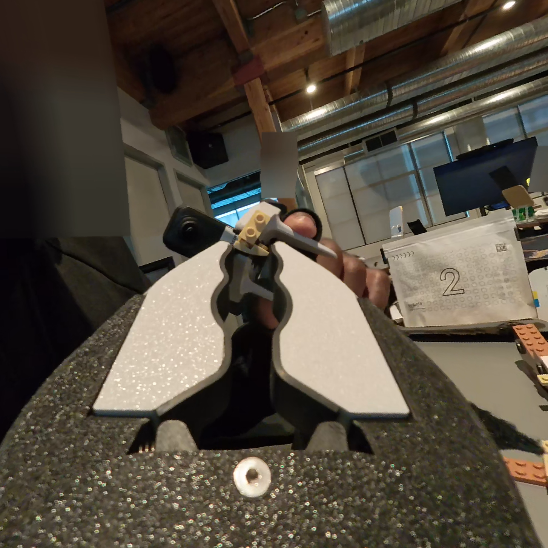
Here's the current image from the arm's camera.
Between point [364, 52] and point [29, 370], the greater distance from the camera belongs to point [364, 52].
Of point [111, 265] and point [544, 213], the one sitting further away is point [544, 213].
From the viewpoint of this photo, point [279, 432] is 31 cm away.
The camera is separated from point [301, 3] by 303 cm.
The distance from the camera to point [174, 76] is 316 cm.
